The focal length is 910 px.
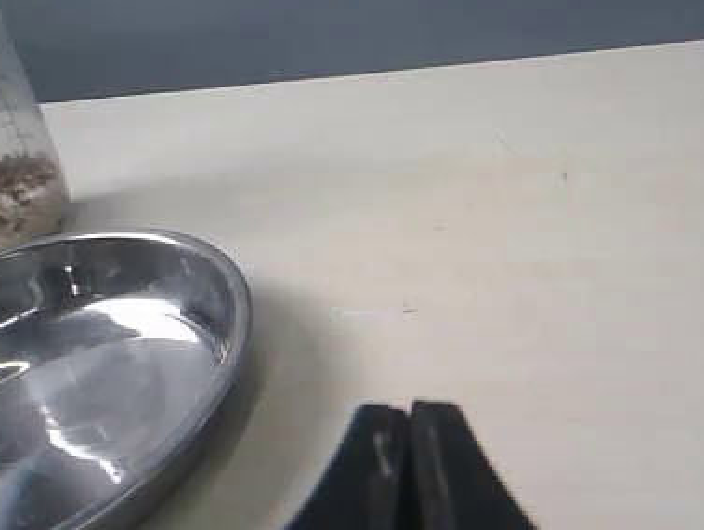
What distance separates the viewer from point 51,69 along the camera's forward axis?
3.288ft

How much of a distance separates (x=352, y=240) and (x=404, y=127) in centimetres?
12.4

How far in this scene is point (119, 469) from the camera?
0.375 meters

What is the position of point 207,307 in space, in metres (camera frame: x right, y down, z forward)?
(-0.065, 0.019, 0.423)

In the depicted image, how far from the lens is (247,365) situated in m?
0.412

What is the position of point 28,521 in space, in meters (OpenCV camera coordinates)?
(-0.123, 0.098, 0.368)

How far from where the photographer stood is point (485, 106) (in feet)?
1.872

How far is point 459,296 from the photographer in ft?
1.378

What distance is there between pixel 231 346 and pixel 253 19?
24.02 inches

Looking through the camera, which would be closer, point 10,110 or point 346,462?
point 346,462

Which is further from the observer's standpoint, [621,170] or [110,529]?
[621,170]

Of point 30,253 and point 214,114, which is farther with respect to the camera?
point 214,114

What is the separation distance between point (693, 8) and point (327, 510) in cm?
82.5

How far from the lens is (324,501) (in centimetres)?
9.1

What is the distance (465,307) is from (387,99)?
9.45 inches

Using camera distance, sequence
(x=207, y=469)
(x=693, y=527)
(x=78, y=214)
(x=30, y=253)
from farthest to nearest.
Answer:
(x=78, y=214), (x=30, y=253), (x=207, y=469), (x=693, y=527)

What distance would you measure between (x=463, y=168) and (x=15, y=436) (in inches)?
10.43

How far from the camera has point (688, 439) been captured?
0.324m

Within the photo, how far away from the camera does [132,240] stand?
44.8cm

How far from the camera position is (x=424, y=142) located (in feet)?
1.805

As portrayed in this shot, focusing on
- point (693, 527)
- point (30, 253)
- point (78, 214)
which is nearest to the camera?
point (693, 527)

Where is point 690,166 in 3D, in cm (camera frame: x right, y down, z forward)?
(17.5, -5.1, 46.3)

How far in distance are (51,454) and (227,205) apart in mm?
191
